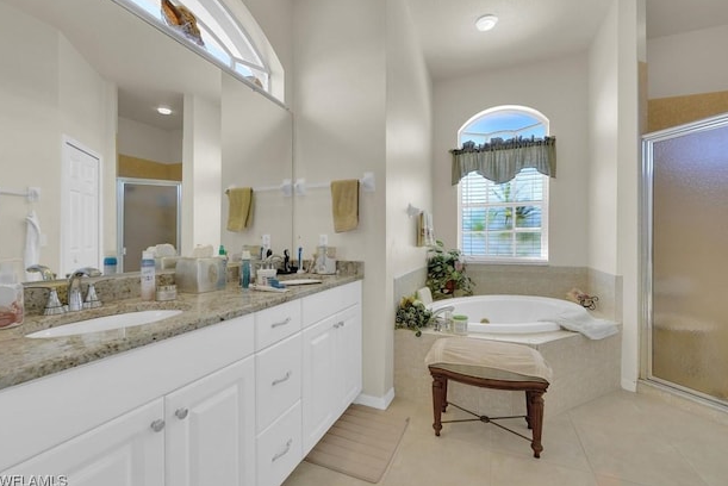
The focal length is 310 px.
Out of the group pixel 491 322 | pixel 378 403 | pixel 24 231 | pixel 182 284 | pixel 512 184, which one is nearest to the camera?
pixel 24 231

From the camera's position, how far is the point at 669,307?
7.43 feet

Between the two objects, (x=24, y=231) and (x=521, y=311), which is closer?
(x=24, y=231)

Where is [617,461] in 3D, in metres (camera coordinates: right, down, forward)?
(1.32, 1.13, 1.61)

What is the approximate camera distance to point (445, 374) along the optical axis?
1.81m

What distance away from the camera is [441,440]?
5.90 ft

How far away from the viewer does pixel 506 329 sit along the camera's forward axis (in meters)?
2.21

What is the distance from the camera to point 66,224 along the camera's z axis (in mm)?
1155

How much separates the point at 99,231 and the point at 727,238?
3516 millimetres

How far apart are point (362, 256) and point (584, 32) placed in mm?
3013

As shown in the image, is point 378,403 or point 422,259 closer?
point 378,403

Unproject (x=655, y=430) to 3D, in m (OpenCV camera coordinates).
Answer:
(1.75, 1.12, 1.87)

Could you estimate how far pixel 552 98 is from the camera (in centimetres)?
335

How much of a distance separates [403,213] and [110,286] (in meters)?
1.90

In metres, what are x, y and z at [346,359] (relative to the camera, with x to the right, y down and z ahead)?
(-0.11, 0.71, 1.93)

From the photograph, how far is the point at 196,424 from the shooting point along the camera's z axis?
0.95 metres

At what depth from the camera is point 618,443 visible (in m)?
1.76

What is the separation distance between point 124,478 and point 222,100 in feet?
5.80

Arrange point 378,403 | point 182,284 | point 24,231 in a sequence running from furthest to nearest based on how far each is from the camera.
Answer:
point 378,403 > point 182,284 > point 24,231

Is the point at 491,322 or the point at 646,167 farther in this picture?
the point at 491,322

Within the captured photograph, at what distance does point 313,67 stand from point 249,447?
2.35 metres

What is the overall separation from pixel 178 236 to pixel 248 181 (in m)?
0.63

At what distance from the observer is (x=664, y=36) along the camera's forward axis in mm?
2945
